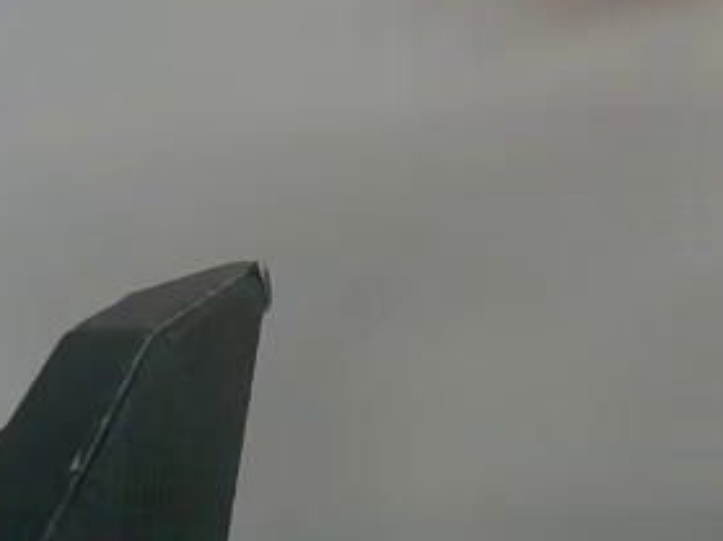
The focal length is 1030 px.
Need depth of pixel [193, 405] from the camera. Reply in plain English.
The range from the camera to pixel [193, 405] is 3.2 in.
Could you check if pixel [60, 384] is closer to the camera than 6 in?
yes
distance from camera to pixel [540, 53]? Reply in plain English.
In this image, the depth of pixel [540, 53] is roughly 5.9 in.
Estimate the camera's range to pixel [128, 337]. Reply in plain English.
The depth of pixel [128, 337] is 3.0 in.
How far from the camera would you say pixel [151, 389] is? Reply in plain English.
Along the camera's viewing axis, pixel [151, 389] is 2.9 in out.
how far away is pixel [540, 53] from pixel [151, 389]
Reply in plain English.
Between pixel [151, 389] and pixel [540, 53], the distance is 3.7 in.
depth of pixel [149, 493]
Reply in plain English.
From the viewpoint of this photo, pixel [149, 493] is 2.9 in away.
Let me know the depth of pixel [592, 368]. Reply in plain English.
In this image, the depth of pixel [592, 368] is roughly 4.6 in.
